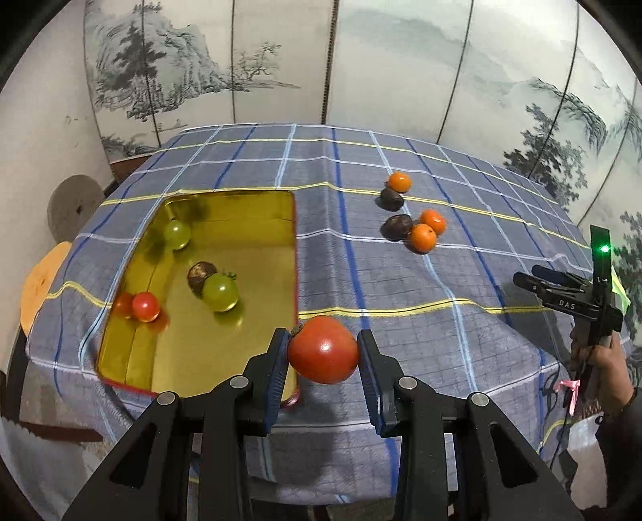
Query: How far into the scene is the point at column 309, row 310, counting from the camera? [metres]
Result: Looks like 0.240 metres.
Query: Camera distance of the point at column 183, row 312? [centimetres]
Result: It's roughly 22.5 centimetres from the lens.
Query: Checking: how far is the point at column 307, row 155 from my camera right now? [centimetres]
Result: It's roughly 45.1 centimetres from the lens.
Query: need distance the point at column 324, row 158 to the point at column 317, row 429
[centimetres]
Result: The distance is about 44.1 centimetres.
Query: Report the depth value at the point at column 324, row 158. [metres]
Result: Close to 0.443 metres.
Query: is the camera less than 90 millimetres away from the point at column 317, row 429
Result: No.
